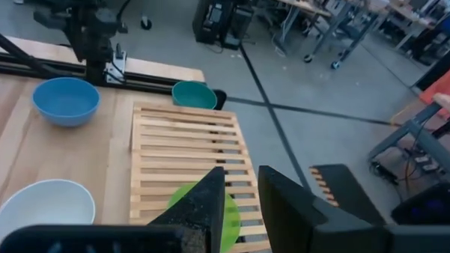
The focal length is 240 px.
- After a 300 mm push forward along its pointing axis, is the end effector still shy of the green bowl @ (231, 221)?
(A) Yes (B) No
- (B)
- Say whether I should move up or down, in my camera's view, to point at the green bowl @ (231, 221).
(A) down (B) up
- (A)
